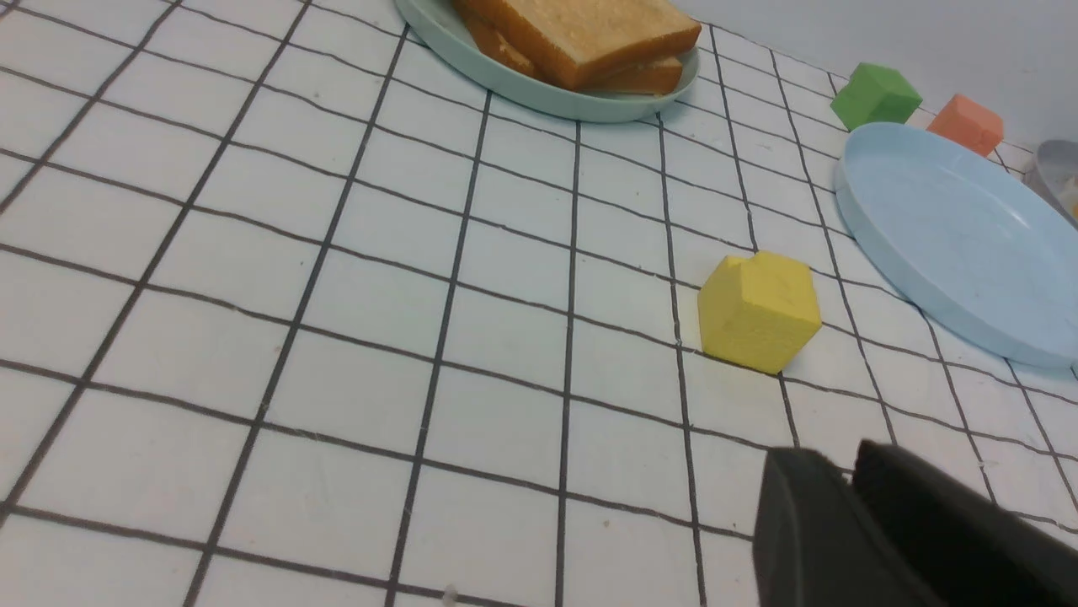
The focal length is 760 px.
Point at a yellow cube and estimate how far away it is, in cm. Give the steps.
Position in the image: (757, 313)
Edges: (699, 291), (819, 328)
Size in pixels = √((819 − 699)² + (328 − 291)²) = 126 px
Real size ≈ 5.2 cm
Distance from the camera = focal length × real size ÷ size in pixels = 760 × 5.2 ÷ 126 = 31.4 cm
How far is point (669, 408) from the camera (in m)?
0.286
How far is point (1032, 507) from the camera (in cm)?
32.3
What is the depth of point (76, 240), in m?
0.243
